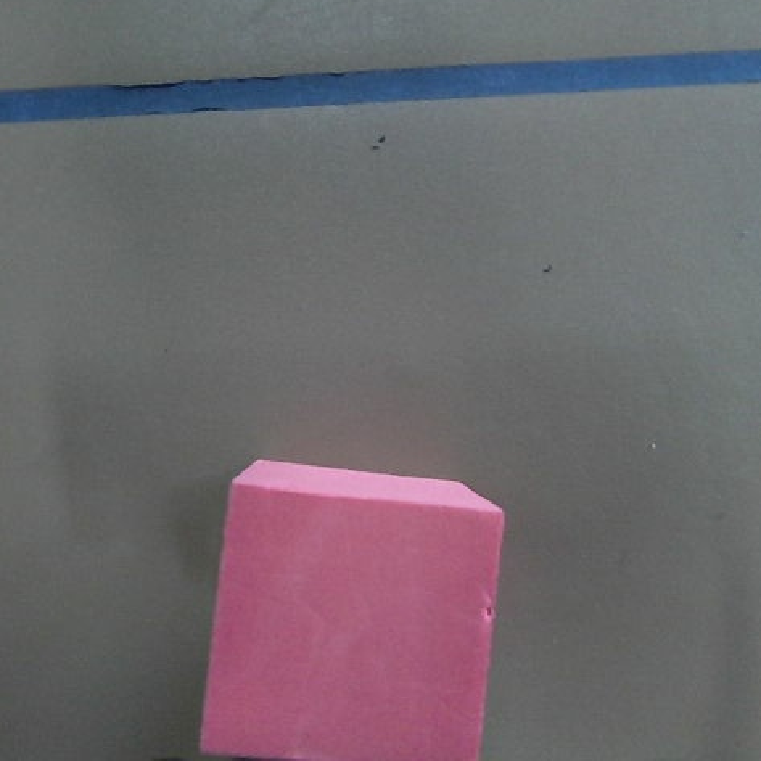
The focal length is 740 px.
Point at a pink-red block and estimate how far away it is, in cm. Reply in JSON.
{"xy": [351, 613], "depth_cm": 16.6}
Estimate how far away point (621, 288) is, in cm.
22.8
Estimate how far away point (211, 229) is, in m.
0.227
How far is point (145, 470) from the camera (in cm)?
22.5
